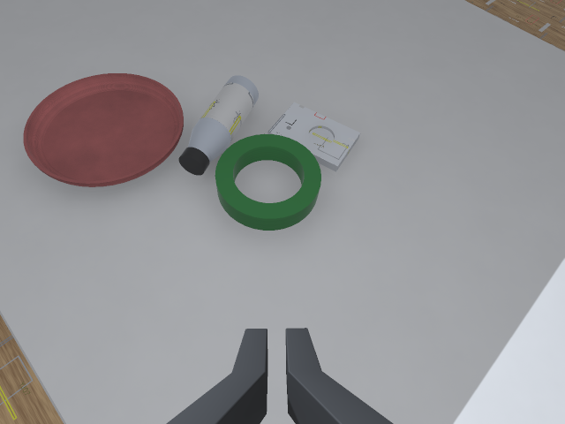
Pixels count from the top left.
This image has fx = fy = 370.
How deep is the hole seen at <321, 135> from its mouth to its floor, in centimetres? 0.4
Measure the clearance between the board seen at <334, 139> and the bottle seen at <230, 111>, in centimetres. 3.1
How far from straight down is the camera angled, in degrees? 32
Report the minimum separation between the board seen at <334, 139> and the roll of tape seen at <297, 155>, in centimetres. 0.5
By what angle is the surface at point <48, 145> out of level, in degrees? 0
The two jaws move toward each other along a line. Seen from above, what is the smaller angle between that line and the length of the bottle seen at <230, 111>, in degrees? 68
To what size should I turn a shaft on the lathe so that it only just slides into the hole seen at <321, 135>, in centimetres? 3.1
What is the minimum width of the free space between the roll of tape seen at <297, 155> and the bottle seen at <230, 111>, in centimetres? 0.4
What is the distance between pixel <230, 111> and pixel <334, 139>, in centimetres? 12.6
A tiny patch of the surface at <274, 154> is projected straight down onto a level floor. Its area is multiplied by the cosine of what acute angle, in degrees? 90
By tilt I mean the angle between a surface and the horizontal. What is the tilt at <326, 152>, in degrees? 0
